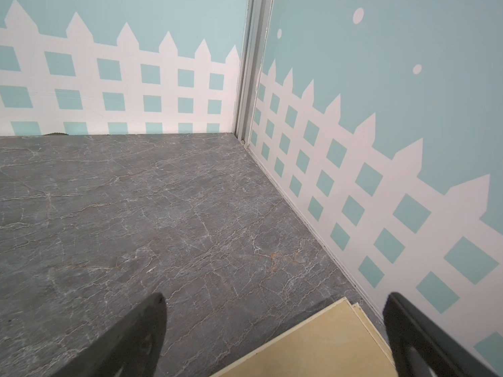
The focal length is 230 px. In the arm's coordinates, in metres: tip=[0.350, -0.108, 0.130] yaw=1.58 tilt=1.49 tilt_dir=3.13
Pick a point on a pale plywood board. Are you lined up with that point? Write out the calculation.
Pale plywood board: at (327, 354)
Going straight down, the gripper lands: below the image
Error right in the image ≈ 0.072 m
Error up in the image ≈ 0.044 m
Image right, in the arm's axes = (cos(yaw), sin(yaw)) = (cos(1.58), sin(1.58)) = (-0.009, 1.000)
Image up, in the arm's axes = (-sin(yaw), cos(yaw)) = (-1.000, -0.009)
Move = error right × image right + error up × image up = 0.072 × (-0.009, 1.000) + 0.044 × (-1.000, -0.009) = (-0.045, 0.072) m
Target = tip + move = (0.350, -0.108) + (-0.045, 0.072) = (0.305, -0.036) m
Distance to move = √((-0.045)² + 0.072²) = 0.085 m
Lined up (within 0.02 m)? 0.085 ≥ 0.02, so no
